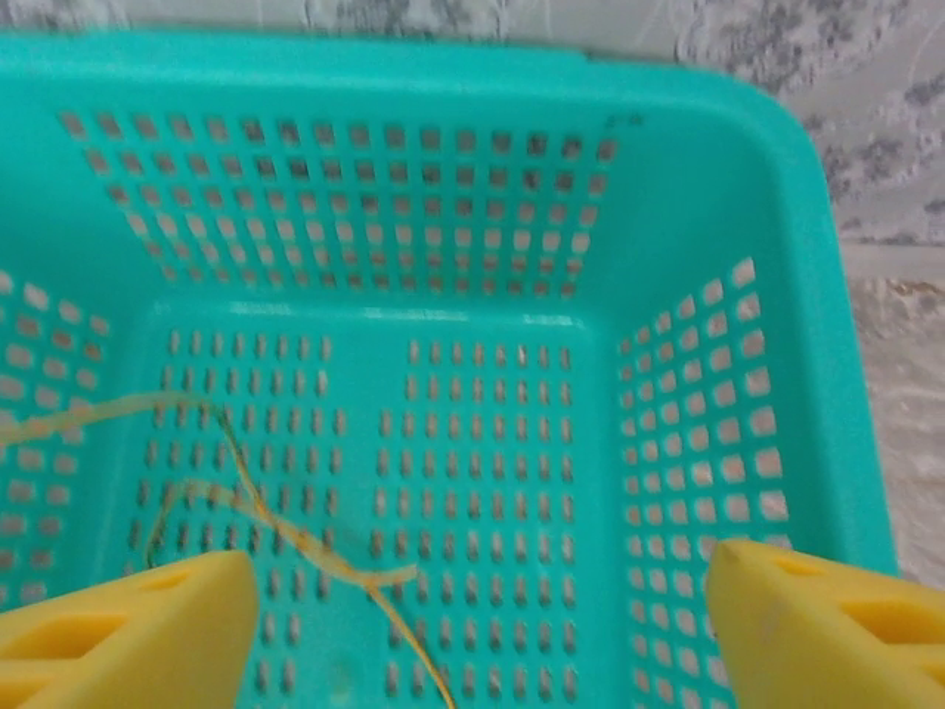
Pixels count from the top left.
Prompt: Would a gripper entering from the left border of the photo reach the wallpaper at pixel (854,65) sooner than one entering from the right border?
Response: No.

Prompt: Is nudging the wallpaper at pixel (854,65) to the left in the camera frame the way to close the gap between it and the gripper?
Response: Yes.

